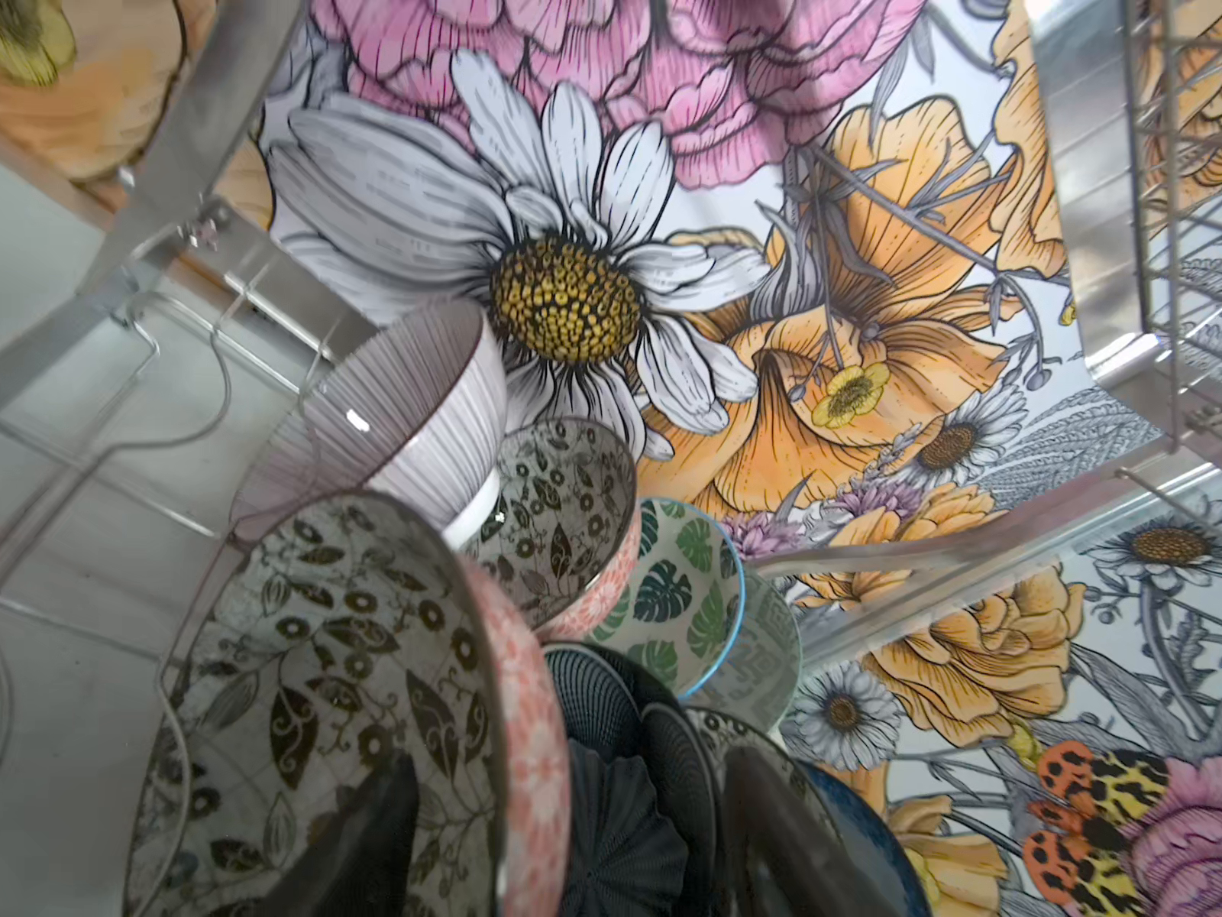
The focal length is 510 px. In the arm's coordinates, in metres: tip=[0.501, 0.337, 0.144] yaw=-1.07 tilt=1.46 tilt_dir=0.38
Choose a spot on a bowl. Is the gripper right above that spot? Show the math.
Bowl: at (375, 425)
Going straight down, the gripper lands at: (566, 779)
Offset right in the image ≈ -0.045 m
Offset up in the image ≈ 0.153 m
Image right, in the arm's axes = (cos(yaw), sin(yaw)) = (cos(-1.07), sin(-1.07)) = (0.480, -0.877)
Image up, in the arm's axes = (-sin(yaw), cos(yaw)) = (0.877, 0.480)
Move = offset right × image right + offset up × image up = -0.045 × (0.480, -0.877) + 0.153 × (0.877, 0.480) = (0.113, 0.113) m
Target = tip + move = (0.501, 0.337) + (0.113, 0.113) = (0.614, 0.450) m
Length of the move = √(0.113² + 0.113²) = 0.160 m
Lined up (within 0.02 m)? 0.160 ≥ 0.02, so no
